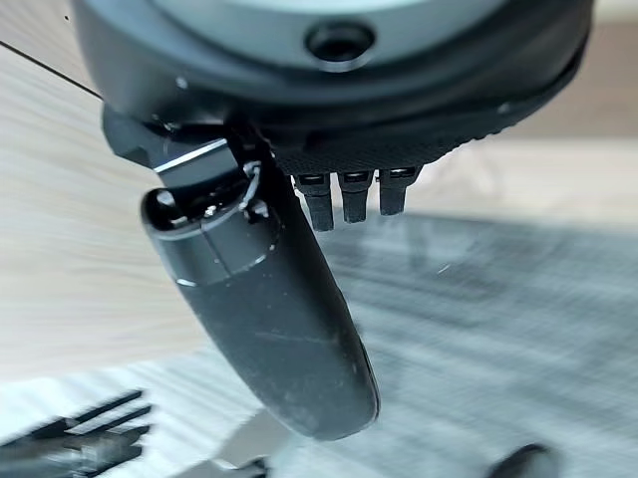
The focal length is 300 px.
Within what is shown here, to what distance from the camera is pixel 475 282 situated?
55.0cm

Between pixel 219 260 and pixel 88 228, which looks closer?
pixel 219 260

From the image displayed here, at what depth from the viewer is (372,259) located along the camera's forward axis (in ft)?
2.096

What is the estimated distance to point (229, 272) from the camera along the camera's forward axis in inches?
2.71

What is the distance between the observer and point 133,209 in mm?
492

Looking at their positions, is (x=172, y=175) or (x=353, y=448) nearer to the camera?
(x=172, y=175)

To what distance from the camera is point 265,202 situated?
6.7 cm

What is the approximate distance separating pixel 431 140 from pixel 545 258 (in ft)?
1.902

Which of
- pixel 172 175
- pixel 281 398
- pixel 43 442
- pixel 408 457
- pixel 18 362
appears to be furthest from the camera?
pixel 408 457

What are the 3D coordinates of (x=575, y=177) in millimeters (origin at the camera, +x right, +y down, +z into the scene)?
(368, -102, 428)

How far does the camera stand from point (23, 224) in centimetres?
38.9

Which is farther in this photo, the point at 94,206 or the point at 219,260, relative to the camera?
the point at 94,206

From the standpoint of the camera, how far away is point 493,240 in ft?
1.806

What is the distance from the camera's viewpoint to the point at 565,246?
50.3 centimetres

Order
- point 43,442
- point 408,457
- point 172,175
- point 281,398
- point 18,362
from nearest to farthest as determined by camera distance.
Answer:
point 172,175 → point 281,398 → point 43,442 → point 18,362 → point 408,457

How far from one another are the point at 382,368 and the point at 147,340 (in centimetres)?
47.4

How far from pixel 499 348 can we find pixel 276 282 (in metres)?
0.570

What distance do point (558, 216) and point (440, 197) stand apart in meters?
0.168

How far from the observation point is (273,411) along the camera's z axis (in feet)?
0.335

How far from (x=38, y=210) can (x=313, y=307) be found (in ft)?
1.613

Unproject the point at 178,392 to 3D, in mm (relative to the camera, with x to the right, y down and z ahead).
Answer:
(-360, 372, 778)

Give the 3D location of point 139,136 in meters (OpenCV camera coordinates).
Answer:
(-0.037, -0.023, 0.062)

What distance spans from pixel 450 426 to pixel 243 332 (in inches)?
23.02
